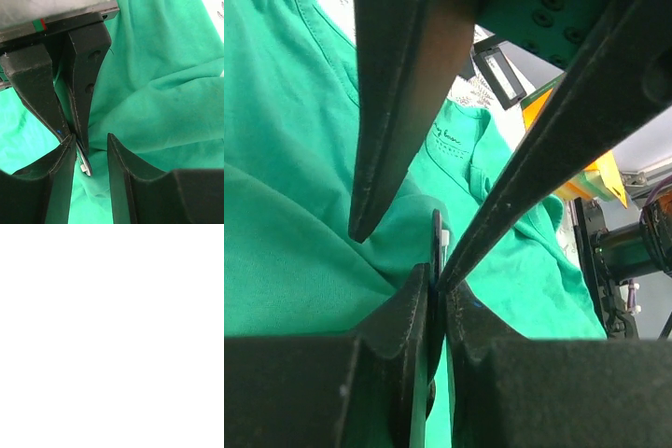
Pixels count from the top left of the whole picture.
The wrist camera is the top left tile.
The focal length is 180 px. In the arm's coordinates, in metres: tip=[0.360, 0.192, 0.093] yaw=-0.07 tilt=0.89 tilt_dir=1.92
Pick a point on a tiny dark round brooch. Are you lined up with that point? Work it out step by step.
Tiny dark round brooch: at (85, 165)
Spot straight below the gripper: (111, 129)
Offset right in the picture: about -0.009 m
Offset up in the picture: about -0.028 m
Picture right, in the arm's axes = (cos(yaw), sin(yaw)) = (cos(-0.07), sin(-0.07)) = (0.998, -0.070)
Picture up, in the arm's axes = (-sin(yaw), cos(yaw)) = (0.070, 0.998)
Move = offset right * picture right + offset up * picture up = -0.009 * (0.998, -0.070) + (-0.028) * (0.070, 0.998) = (-0.011, -0.027) m
New position = tip + move = (0.360, 0.192) + (-0.011, -0.027) = (0.349, 0.165) m
Distance to move = sqrt((-0.011)^2 + (-0.027)^2) = 0.029 m
Lined up (within 0.02 m)? 0.029 >= 0.02, so no
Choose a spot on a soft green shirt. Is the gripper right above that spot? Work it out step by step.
Soft green shirt: at (167, 93)
Spot straight below the gripper: (111, 129)
Offset right in the picture: about 0.053 m
Offset up in the picture: about 0.036 m
Picture right, in the arm's axes = (cos(yaw), sin(yaw)) = (cos(-0.07), sin(-0.07)) = (0.998, -0.070)
Picture up, in the arm's axes = (-sin(yaw), cos(yaw)) = (0.070, 0.998)
Move = offset right * picture right + offset up * picture up = 0.053 * (0.998, -0.070) + 0.036 * (0.070, 0.998) = (0.055, 0.032) m
New position = tip + move = (0.360, 0.192) + (0.055, 0.032) = (0.415, 0.224) m
Distance to move = sqrt(0.055^2 + 0.032^2) = 0.064 m
Lined up (within 0.02 m)? 0.064 >= 0.02, so no
